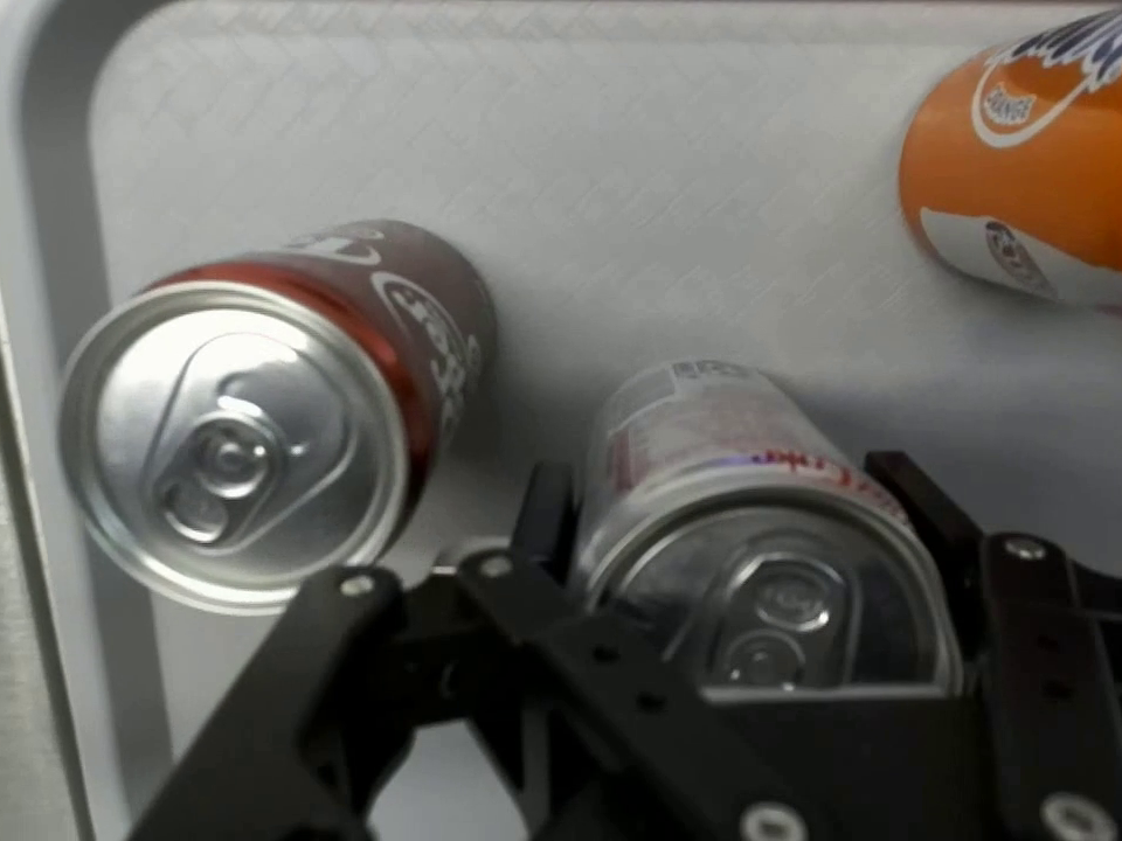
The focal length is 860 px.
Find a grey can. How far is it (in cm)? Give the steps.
Pixel: (753, 553)
Opposite edges: (580, 526), (909, 526)
Size in pixels = 909 - 580 = 329 px
Actual size: about 4.7 cm
Depth = focal length * actual size / size in pixels = 860 * 4.7 / 329 = 12.3 cm
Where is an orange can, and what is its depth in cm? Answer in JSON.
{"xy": [1100, 155], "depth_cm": 13.2}
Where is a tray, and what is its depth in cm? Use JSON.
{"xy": [643, 147], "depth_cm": 21.6}
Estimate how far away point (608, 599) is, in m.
0.121
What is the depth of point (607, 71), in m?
0.211
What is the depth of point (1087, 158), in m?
0.135
